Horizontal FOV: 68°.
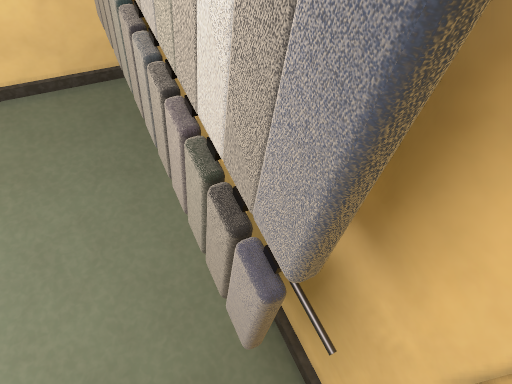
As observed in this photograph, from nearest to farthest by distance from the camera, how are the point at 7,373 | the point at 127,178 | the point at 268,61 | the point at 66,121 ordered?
1. the point at 268,61
2. the point at 7,373
3. the point at 127,178
4. the point at 66,121

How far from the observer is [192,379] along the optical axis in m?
2.032

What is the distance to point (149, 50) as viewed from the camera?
1648mm

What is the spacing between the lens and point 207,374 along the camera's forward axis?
80.88 inches

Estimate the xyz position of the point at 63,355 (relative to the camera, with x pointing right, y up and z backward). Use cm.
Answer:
(-102.4, -87.0, -202.5)

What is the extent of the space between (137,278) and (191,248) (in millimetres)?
375

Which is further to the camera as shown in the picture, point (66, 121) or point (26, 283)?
point (66, 121)

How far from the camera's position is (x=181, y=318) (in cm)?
220.7

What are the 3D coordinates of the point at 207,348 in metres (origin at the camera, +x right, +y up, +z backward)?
(-0.271, -0.876, -2.130)

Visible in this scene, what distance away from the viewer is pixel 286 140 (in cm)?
64.0

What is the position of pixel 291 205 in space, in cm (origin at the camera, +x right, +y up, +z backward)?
(6.5, -2.5, -70.1)

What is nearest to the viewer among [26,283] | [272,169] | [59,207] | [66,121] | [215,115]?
[272,169]

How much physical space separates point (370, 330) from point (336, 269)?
245mm

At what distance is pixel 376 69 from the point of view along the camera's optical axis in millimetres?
402

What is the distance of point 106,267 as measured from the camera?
91.66 inches

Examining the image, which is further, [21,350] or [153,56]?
[21,350]

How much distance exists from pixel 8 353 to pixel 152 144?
1.609m

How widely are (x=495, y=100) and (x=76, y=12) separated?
2.933 m

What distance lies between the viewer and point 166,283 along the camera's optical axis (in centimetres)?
231.5

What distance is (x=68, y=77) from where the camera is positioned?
3098 millimetres

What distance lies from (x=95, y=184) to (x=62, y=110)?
0.807m

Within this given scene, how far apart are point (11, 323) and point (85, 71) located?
203.0 centimetres

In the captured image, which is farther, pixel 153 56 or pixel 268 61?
pixel 153 56
